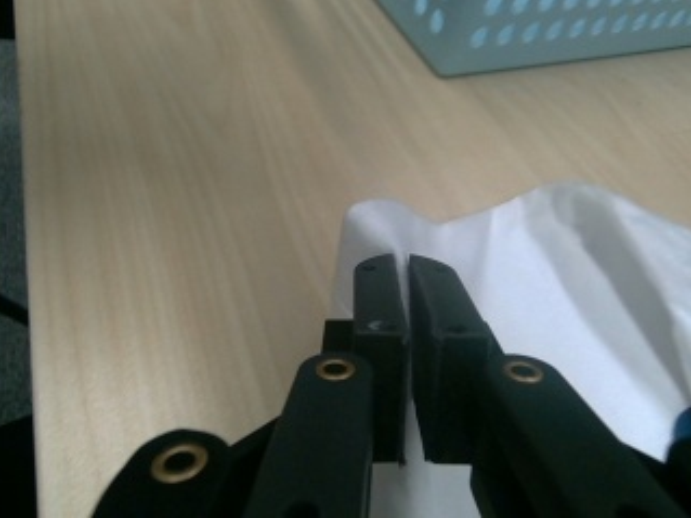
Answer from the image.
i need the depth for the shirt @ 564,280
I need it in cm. 16.5 cm
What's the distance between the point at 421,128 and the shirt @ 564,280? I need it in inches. 3.4 in
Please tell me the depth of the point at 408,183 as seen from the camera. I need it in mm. 181 mm
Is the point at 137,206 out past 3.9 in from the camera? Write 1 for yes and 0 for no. 1
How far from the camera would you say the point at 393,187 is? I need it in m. 0.178 m
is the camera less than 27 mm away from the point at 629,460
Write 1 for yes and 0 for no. 0
